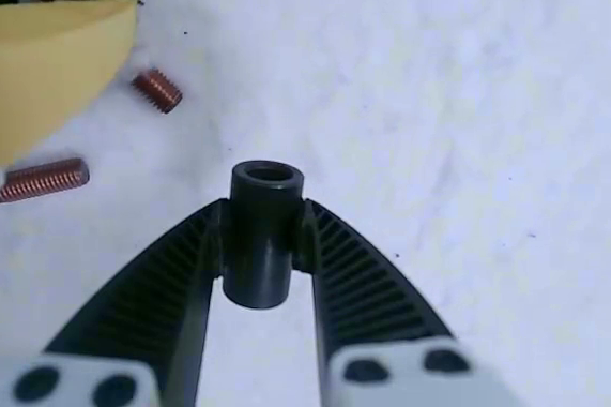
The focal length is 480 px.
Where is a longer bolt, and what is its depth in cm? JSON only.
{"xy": [40, 180], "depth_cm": 15.1}
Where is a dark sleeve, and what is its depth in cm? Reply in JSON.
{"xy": [264, 257], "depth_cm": 12.6}
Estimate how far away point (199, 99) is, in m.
0.15
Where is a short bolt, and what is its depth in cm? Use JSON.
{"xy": [157, 91], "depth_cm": 14.8}
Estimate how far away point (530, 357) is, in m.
0.19
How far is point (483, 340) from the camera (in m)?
0.18
